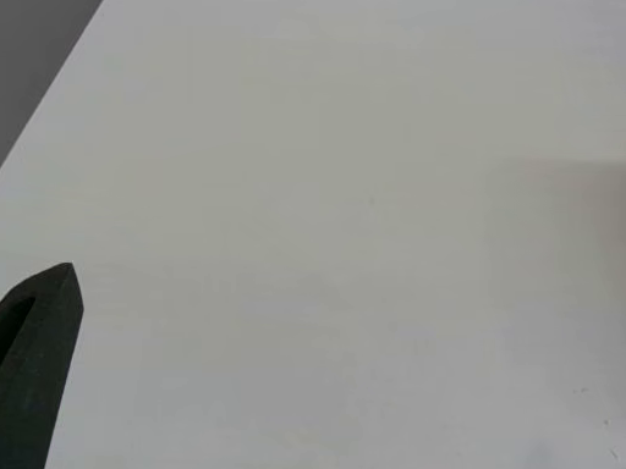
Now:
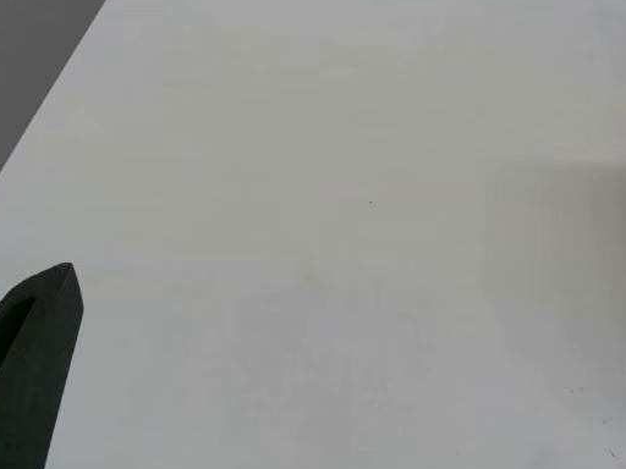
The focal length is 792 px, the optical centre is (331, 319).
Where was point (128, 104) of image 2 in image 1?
[128, 102]
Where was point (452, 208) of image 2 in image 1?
[453, 207]
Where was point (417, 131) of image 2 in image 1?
[418, 129]
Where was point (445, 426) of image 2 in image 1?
[446, 427]
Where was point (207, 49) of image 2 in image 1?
[206, 46]
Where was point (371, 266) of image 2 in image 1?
[371, 266]
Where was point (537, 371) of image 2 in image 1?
[538, 372]
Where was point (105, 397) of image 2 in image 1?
[103, 397]
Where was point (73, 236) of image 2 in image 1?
[72, 234]
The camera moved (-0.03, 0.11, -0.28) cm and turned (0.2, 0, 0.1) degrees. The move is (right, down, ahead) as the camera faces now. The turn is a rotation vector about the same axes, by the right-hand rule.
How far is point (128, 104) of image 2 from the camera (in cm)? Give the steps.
In image 1: (128, 102)
Lens distortion: small
Without the rotation = (128, 102) rotated by (-0.2, 0, -0.1) degrees = (128, 105)
Disparity in y = 105 − 104 = 1 px, too small to triangulate
Depth ≈ 50.3 cm
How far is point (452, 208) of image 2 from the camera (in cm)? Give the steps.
In image 1: (453, 207)
Lens distortion: small
Without the rotation = (453, 207) rotated by (-0.2, 0, -0.1) degrees = (453, 210)
Disparity in y = 210 − 208 = 2 px, too small to triangulate
Depth ≈ 45.0 cm
